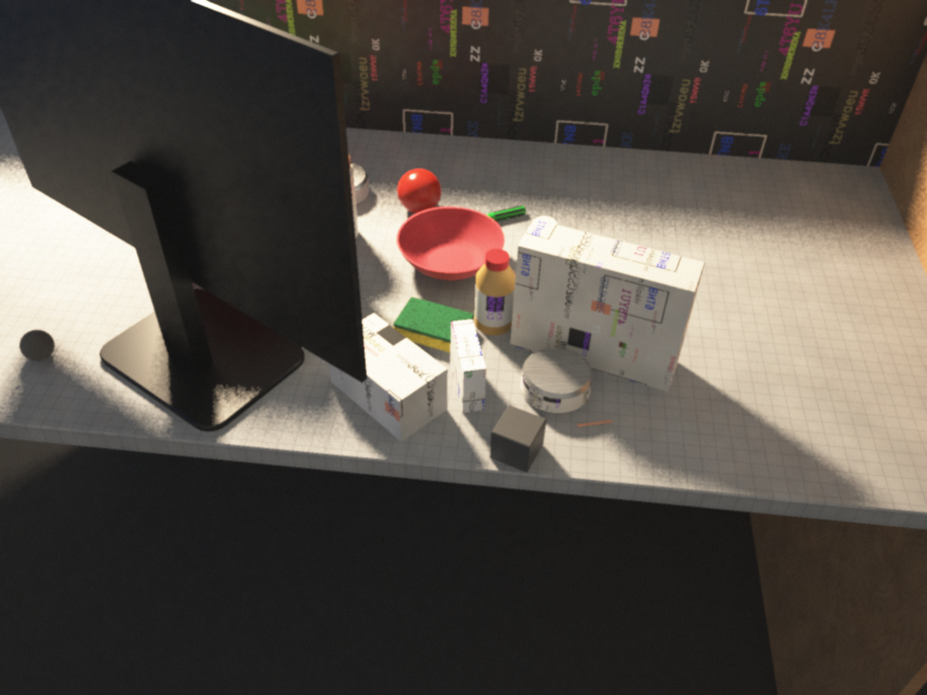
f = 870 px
Q: For the ball at (419, 190) and the point at (640, 335), which is farther from the camera? Tell me briefly.
A: It's the ball at (419, 190).
Q: For the point at (325, 691) and the point at (492, 500), which is farther from the camera? Tell me briefly.
A: It's the point at (492, 500).
Q: For the block at (518, 438) and the point at (293, 199), which is farther from the camera? Tell me briefly.
A: It's the block at (518, 438).
Q: For the point at (349, 52) and the box at (467, 366), which is farther from the camera? Tell me briefly.
A: It's the point at (349, 52).
Q: What depth does the camera see the point at (70, 208) at? A rough figure will do. Tell me briefly.
A: Its depth is about 1079 mm.
Q: At what distance from the camera does the point at (269, 347) appear? A rough figure will do. Tell me briefly.
A: Around 1099 mm.
Q: Report the point-to-point distance between the ball at (419, 190) and the box at (467, 366). A rough figure will do. Tell me briefly.
A: Straight line: 387 mm.
Q: how far away is the point at (492, 500) from the block at (518, 438)
A rough figure will do. Tell me briefly.
A: 1121 mm or so.
